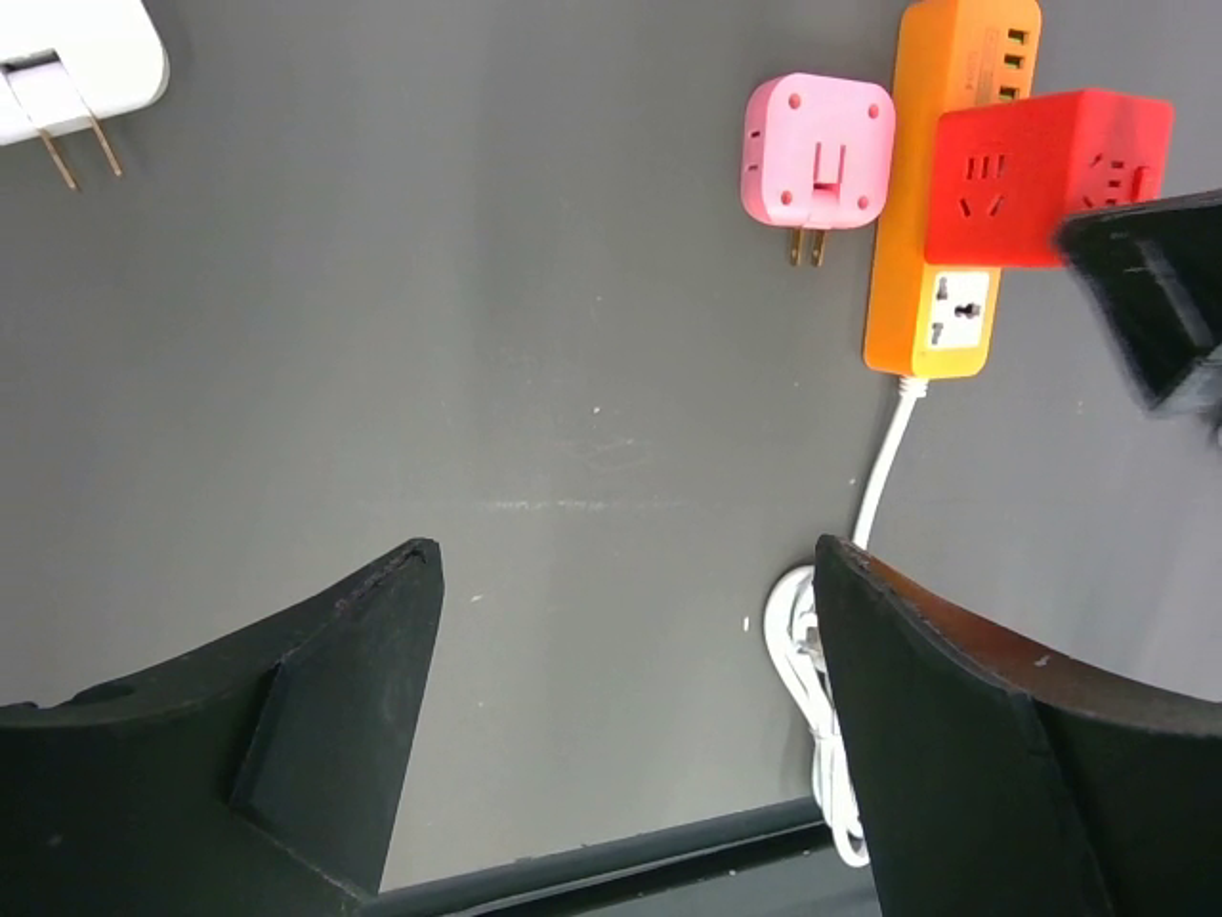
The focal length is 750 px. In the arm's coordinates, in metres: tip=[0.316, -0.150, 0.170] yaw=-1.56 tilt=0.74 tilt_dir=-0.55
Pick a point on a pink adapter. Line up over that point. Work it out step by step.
Pink adapter: pixel (821, 132)
Where the gripper would land: (454, 417)
Offset right in the image ~ 0.149 m
Offset up in the image ~ 0.106 m
Image right, in the arm's axes = (cos(yaw), sin(yaw)) = (cos(-1.56), sin(-1.56)) = (0.011, -1.000)
Image up, in the arm's axes = (-sin(yaw), cos(yaw)) = (1.000, 0.011)
Move = offset right * image right + offset up * image up = 0.149 * (0.011, -1.000) + 0.106 * (1.000, 0.011) = (0.108, -0.148) m
Target = tip + move = (0.316, -0.150) + (0.108, -0.148) = (0.424, -0.298) m
Distance to move = sqrt(0.108**2 + (-0.148)**2) = 0.183 m
Lined up before moving (within 0.02 m)? 0.183 >= 0.02, so no
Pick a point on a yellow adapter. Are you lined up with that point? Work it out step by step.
Yellow adapter: pixel (965, 56)
Where the gripper would land: (454, 417)
Offset right in the image ~ 0.207 m
Offset up in the image ~ 0.136 m
Image right, in the arm's axes = (cos(yaw), sin(yaw)) = (cos(-1.56), sin(-1.56)) = (0.011, -1.000)
Image up, in the arm's axes = (-sin(yaw), cos(yaw)) = (1.000, 0.011)
Move = offset right * image right + offset up * image up = 0.207 * (0.011, -1.000) + 0.136 * (1.000, 0.011) = (0.138, -0.206) m
Target = tip + move = (0.316, -0.150) + (0.138, -0.206) = (0.454, -0.356) m
Distance to move = sqrt(0.138**2 + (-0.206)**2) = 0.248 m
Lined up (within 0.02 m)? 0.248 >= 0.02, so no
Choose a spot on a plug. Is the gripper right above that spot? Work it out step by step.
Plug: pixel (1028, 163)
Where the gripper would land: (454, 417)
Offset right in the image ~ 0.190 m
Offset up in the image ~ 0.089 m
Image right, in the arm's axes = (cos(yaw), sin(yaw)) = (cos(-1.56), sin(-1.56)) = (0.011, -1.000)
Image up, in the arm's axes = (-sin(yaw), cos(yaw)) = (1.000, 0.011)
Move = offset right * image right + offset up * image up = 0.190 * (0.011, -1.000) + 0.089 * (1.000, 0.011) = (0.091, -0.189) m
Target = tip + move = (0.316, -0.150) + (0.091, -0.189) = (0.407, -0.339) m
Distance to move = sqrt(0.091**2 + (-0.189)**2) = 0.210 m
Lined up (within 0.02 m)? 0.210 >= 0.02, so no
